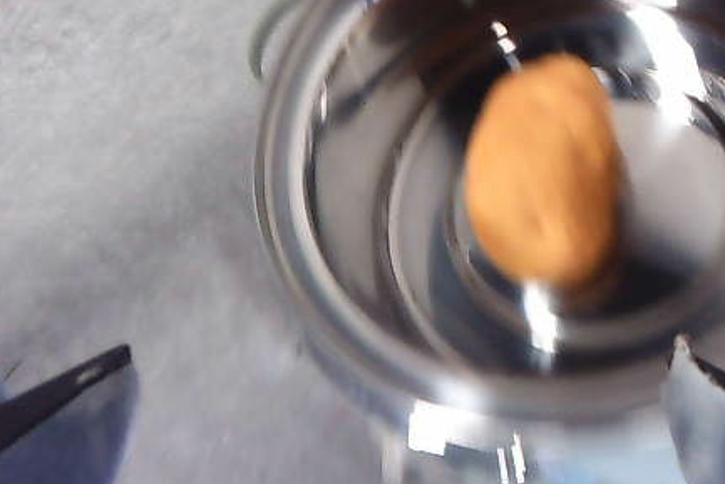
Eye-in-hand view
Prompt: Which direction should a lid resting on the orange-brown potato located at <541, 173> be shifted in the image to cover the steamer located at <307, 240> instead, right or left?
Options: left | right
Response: left

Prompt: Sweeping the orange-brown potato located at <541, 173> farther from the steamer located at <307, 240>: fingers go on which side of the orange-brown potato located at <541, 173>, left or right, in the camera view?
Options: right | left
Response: left

